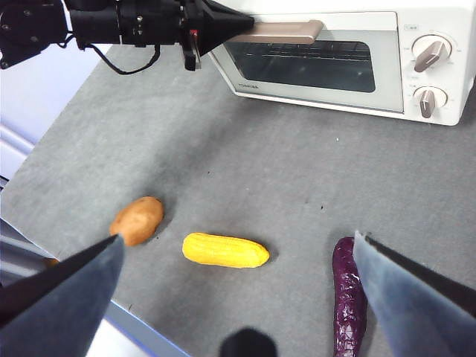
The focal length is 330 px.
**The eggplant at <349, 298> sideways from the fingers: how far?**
It's 118 millimetres right.

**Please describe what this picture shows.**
The picture shows a grey surface holding a white toaster oven, a dark purple eggplant, a yellow elongated item and a brownish-orange item, with a black robotic arm reaching in from the upper left and blurred gripper fingers in the foreground.

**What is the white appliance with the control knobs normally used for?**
Toasting or baking food

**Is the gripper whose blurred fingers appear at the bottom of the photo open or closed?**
The gripper is open.

